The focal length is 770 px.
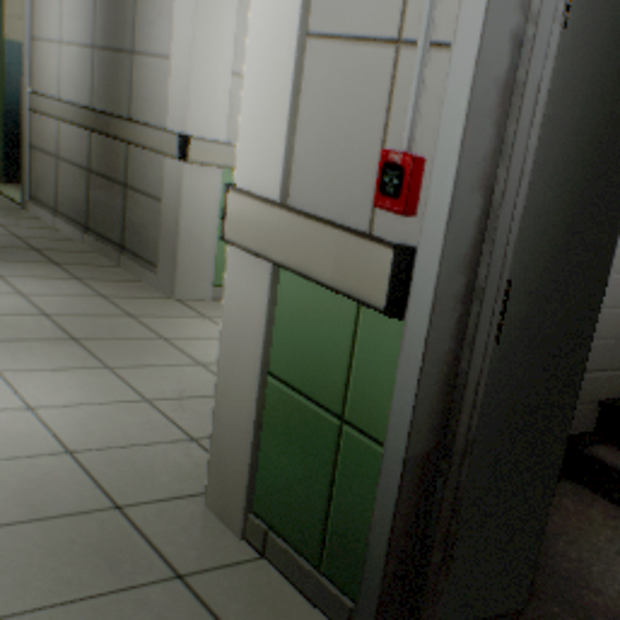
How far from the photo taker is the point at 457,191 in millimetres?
1824

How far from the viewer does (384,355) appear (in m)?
2.07

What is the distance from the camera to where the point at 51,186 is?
8332 millimetres

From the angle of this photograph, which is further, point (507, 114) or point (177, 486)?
point (177, 486)

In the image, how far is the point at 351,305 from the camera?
2199 millimetres

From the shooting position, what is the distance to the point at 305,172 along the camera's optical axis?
2.39 metres

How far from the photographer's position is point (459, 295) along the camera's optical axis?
6.28ft

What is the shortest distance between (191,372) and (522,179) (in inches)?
112

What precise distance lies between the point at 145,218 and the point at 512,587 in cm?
480

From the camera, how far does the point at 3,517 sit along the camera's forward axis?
8.93ft

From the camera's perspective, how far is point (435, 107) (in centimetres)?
191

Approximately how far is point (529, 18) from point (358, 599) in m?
1.56

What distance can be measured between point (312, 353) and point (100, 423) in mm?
1566

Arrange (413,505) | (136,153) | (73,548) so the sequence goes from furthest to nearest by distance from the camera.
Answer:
(136,153) → (73,548) → (413,505)

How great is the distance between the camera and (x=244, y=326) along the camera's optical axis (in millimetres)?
2647

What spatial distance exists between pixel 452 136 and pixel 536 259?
43 cm

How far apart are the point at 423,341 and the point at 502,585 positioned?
95 centimetres

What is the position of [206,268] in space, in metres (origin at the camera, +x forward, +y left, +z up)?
(6.15, 0.69, 0.26)

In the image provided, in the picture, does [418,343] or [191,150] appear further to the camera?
[191,150]

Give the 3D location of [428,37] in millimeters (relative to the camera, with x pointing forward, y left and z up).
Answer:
(1917, -298, 629)

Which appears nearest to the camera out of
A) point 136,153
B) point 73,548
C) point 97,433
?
point 73,548

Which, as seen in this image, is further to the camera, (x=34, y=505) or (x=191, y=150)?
(x=191, y=150)

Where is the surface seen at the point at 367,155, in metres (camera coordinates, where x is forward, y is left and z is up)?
(2.13, -0.17, 0.39)
